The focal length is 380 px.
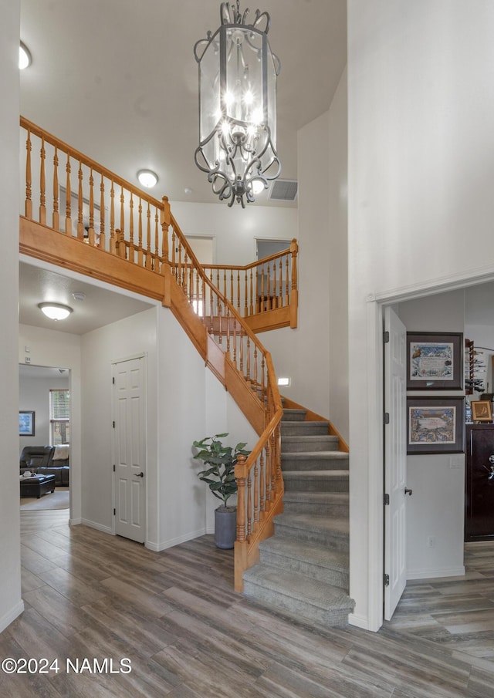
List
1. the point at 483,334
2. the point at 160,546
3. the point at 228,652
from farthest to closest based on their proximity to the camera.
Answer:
the point at 483,334
the point at 160,546
the point at 228,652

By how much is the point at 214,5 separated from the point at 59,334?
4.45 m

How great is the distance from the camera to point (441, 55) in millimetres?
2400

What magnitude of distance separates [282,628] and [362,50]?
4356 mm

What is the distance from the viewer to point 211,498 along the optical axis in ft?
16.3

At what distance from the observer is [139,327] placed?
4.77 meters

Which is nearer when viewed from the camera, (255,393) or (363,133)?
(363,133)

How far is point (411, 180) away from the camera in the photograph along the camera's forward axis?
256 centimetres

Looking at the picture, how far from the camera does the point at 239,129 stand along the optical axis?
89.5 inches

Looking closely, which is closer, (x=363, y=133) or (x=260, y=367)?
(x=363, y=133)

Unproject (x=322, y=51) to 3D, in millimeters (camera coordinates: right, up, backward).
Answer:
(928, 3673, -4742)

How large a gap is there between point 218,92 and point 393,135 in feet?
4.08

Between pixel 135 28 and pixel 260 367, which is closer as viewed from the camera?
pixel 135 28

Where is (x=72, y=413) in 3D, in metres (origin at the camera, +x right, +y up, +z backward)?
(-2.55, -0.95, -5.63)

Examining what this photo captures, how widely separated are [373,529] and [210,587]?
166 centimetres

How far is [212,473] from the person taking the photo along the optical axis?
4.62m

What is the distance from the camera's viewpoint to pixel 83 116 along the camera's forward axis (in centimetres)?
568

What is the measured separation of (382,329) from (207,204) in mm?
6340

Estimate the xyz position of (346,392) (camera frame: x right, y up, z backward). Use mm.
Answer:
(1257, -548, -4875)

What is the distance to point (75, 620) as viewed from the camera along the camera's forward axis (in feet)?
9.69

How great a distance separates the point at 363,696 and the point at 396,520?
3.80ft

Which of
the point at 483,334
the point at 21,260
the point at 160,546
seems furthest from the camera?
the point at 483,334

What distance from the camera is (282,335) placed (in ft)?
21.3
